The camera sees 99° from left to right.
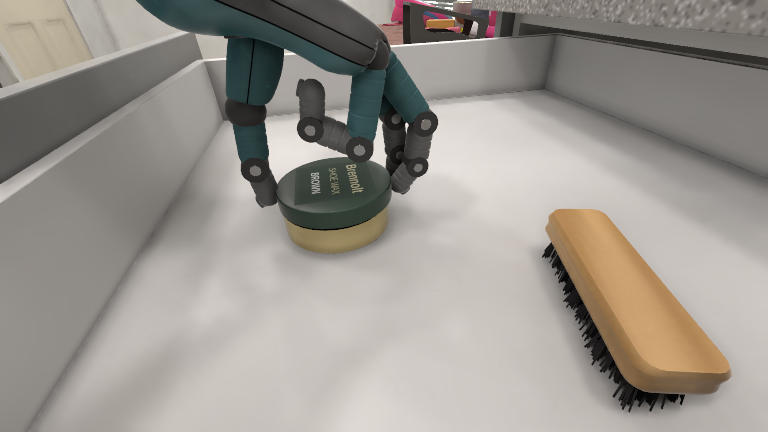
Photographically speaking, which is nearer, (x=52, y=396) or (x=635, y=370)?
(x=635, y=370)

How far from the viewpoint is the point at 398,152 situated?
0.225 m

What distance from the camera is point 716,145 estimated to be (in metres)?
0.304

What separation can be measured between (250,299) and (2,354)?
9.3cm

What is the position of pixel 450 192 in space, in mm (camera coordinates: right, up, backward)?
(55, 20, -274)

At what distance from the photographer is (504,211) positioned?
0.248 metres

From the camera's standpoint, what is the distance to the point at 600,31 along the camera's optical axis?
0.354 metres

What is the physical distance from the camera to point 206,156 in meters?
0.356

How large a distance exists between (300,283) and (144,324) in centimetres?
8.2

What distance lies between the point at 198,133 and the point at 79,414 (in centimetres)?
29.0

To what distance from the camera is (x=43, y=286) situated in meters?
0.149

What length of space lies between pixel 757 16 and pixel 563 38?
0.321m

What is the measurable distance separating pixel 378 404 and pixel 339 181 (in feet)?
0.447

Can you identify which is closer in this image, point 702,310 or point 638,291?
point 638,291

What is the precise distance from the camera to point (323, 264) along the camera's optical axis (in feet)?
0.683

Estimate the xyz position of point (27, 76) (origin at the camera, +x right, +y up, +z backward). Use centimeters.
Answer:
(-215.5, 84.3, -199.5)

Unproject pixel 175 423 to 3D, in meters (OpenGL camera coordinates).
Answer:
(-0.085, -0.084, -0.134)

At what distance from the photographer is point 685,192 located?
10.21 inches

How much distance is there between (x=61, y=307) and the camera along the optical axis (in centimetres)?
15.7

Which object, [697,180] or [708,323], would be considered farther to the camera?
[697,180]

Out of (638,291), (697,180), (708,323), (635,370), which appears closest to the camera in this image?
(635,370)

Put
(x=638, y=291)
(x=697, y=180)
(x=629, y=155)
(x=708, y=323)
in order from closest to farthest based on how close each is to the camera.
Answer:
(x=638, y=291) < (x=708, y=323) < (x=697, y=180) < (x=629, y=155)

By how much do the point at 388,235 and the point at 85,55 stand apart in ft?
11.407
